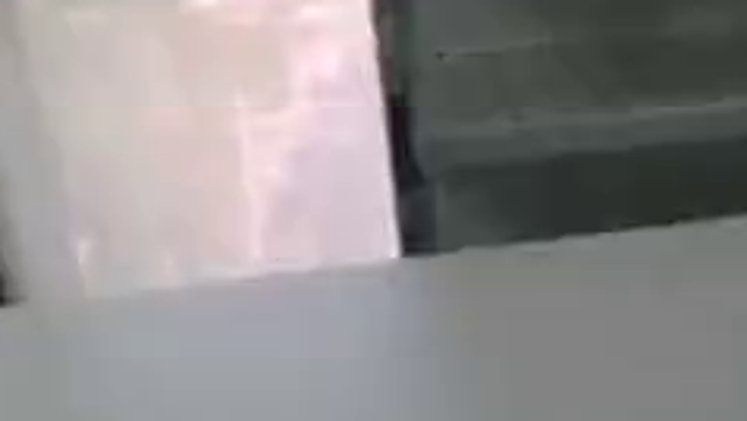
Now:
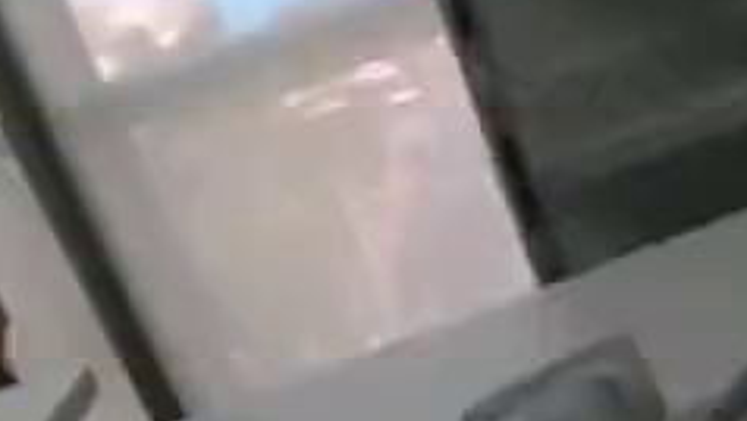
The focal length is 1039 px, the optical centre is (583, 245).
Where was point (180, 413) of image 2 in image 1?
[2, 291]
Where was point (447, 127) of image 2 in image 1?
[350, 72]
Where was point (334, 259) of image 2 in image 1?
[201, 174]
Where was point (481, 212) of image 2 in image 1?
[362, 164]
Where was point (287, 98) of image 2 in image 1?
[198, 1]
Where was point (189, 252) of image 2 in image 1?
[51, 131]
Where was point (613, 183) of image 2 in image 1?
[496, 169]
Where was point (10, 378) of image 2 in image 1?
out of view
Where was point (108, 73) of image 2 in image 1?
out of view
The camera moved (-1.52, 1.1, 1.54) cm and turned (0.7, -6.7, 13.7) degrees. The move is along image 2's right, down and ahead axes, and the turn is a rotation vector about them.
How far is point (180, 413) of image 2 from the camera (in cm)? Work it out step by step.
Match in image 1: (2, 291)
Lens distortion: small
With the camera's turn undone = (2, 291) rotated by (-0.7, 6.7, -13.7) degrees = (177, 416)
Shift in x = 177 − 180 = -3 px, too small to triangulate
Depth ≈ 180.7 cm
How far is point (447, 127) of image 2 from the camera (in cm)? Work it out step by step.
Match in image 1: (350, 72)
Lens distortion: small
With the camera's turn undone = (350, 72) rotated by (-0.7, 6.7, -13.7) degrees = (442, 133)
Shift in y = 133 − 127 = 6 px, too small to triangulate
Depth ≈ 171.0 cm
